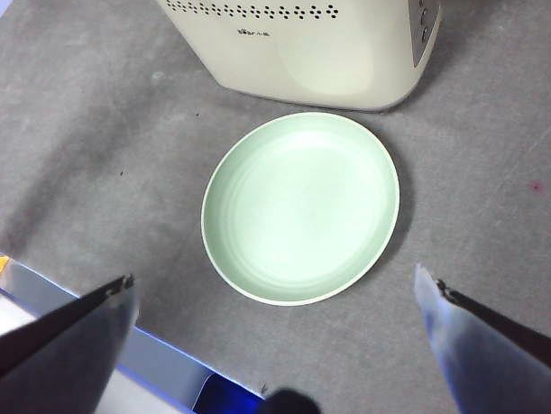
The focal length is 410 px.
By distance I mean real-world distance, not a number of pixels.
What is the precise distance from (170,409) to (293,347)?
13.7 cm

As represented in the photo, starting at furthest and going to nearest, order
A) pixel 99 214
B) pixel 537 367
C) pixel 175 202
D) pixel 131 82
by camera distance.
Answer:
pixel 131 82 → pixel 99 214 → pixel 175 202 → pixel 537 367

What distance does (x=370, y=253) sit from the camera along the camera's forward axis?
0.355 m

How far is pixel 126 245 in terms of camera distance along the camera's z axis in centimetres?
47.0

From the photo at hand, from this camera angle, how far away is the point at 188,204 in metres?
0.461

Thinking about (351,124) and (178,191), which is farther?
(178,191)

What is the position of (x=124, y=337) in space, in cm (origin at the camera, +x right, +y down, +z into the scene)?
(-4.4, 3.8, 11.9)

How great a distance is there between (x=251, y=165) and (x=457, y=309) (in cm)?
34.2

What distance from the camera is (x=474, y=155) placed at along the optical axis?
1.212ft

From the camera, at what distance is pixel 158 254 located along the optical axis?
45.1 cm

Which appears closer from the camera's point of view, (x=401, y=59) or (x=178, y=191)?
(x=401, y=59)

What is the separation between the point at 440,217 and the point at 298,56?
191 millimetres

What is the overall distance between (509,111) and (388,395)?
274mm

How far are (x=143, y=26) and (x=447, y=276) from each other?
53.8 centimetres

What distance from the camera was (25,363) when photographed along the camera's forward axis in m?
0.079

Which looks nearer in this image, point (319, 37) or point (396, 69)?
point (319, 37)

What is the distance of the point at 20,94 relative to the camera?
649mm

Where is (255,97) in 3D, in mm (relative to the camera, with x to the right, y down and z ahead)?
(-24, -130, 483)

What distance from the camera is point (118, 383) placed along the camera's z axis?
421 mm

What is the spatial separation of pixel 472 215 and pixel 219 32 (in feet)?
0.909

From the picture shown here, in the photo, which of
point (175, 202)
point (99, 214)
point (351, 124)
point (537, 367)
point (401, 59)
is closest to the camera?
point (537, 367)

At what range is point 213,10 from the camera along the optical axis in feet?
1.128

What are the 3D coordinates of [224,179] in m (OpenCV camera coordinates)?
(-0.053, -0.030, 0.430)
